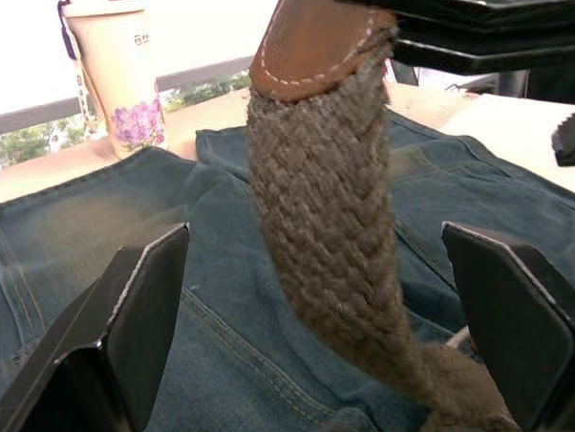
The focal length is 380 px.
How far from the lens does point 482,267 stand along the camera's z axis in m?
0.084

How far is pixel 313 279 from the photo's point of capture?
3.20 inches

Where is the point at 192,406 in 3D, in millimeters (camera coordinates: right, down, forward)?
(-47, 94, 184)

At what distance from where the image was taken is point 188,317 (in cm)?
23.2

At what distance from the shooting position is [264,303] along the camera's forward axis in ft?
0.775

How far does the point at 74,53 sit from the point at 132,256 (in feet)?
1.301

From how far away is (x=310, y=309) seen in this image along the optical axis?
0.276 ft

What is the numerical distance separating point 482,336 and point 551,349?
2.2cm

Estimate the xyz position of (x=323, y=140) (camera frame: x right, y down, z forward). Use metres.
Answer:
(0.007, -0.015, 0.075)

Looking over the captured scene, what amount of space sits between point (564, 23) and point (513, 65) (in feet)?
0.034

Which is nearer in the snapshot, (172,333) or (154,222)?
(172,333)

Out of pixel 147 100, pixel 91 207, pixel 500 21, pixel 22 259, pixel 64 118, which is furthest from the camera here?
pixel 64 118

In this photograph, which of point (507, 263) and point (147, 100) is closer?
point (507, 263)

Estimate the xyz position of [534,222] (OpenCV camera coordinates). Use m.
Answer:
(0.197, 0.005, 0.297)

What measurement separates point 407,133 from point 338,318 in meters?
0.426

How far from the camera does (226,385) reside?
0.632 feet

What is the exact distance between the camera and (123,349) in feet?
0.208

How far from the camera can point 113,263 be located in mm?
75

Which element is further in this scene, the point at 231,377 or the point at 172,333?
the point at 231,377

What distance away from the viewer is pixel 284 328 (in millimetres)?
220

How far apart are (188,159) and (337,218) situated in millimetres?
360

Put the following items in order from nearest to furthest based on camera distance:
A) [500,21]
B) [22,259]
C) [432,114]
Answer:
1. [500,21]
2. [22,259]
3. [432,114]

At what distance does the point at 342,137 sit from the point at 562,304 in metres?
0.048
